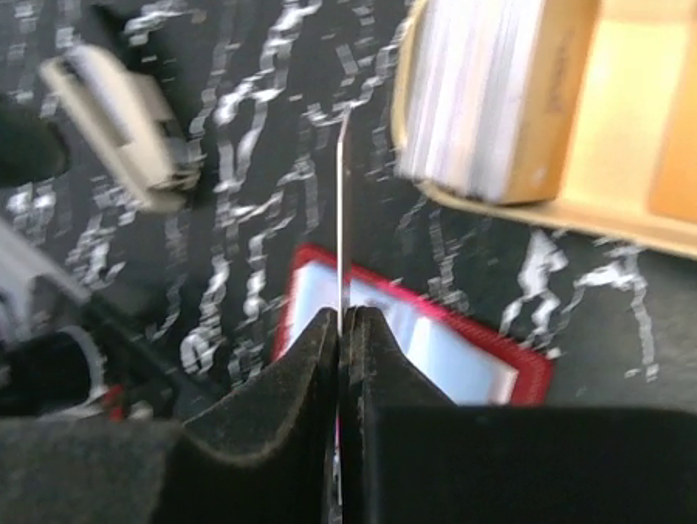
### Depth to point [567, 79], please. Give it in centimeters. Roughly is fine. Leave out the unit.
24

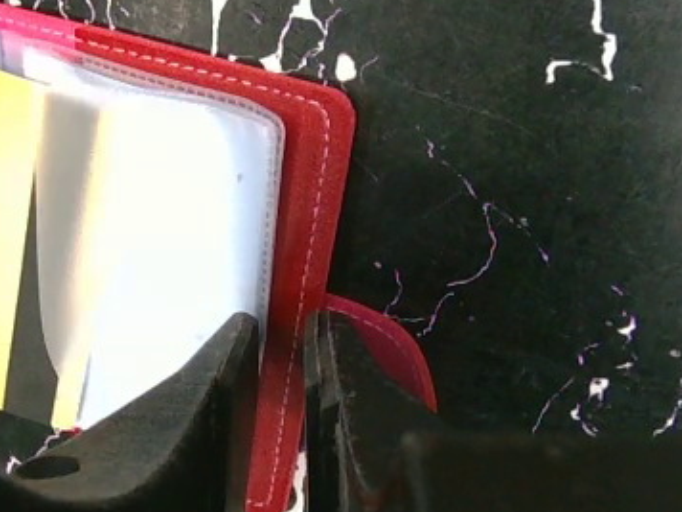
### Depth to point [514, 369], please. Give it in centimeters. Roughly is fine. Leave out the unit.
14

